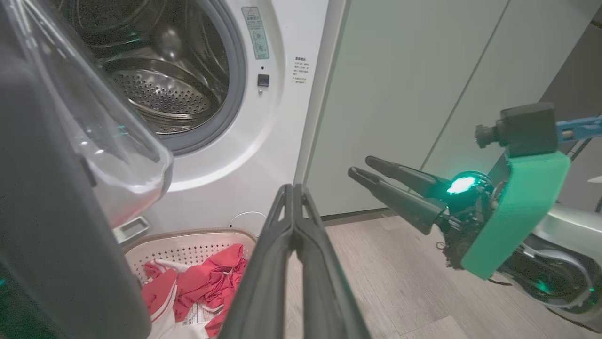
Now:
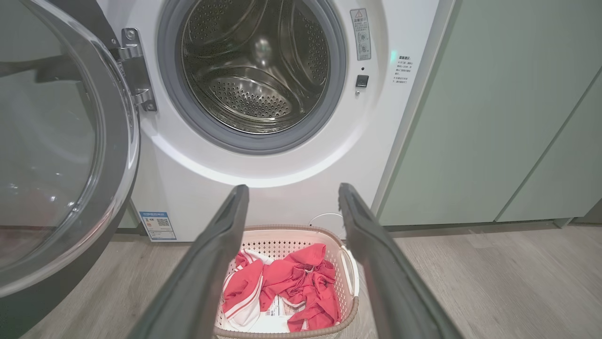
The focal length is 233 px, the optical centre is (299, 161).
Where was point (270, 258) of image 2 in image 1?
[186, 265]
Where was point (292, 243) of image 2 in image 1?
[210, 246]
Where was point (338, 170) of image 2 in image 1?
[253, 168]
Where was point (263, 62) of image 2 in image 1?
[172, 54]
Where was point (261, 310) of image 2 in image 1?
[177, 320]
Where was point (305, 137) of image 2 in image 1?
[212, 137]
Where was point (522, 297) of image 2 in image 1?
[423, 268]
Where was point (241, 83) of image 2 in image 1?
[151, 76]
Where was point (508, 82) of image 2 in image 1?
[398, 83]
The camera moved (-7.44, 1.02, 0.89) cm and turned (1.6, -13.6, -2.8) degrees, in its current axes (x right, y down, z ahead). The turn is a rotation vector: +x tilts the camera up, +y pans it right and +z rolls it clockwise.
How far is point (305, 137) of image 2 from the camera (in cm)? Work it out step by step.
Same point in image 1: (212, 137)
Lens distortion: small
Without the rotation = (212, 137) rotated by (-1.6, 13.6, 2.8) degrees = (272, 142)
Disparity in x = 272 − 305 = -33 px
Pixels from centre = 272 − 299 = -27 px
Depth = (focal length × move right − pixels from centre × move ahead) / disparity = (233 × (-7.44) − (-27) × 0.89) / (-33) = (-1733.52 − (-24.03)) / (-33) = -1709.49 / (-33) = 51.8 cm
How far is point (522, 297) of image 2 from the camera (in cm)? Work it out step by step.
Same point in image 1: (423, 268)
Lens distortion: too large to triangulate
Depth by eye ≈ 60.9 cm
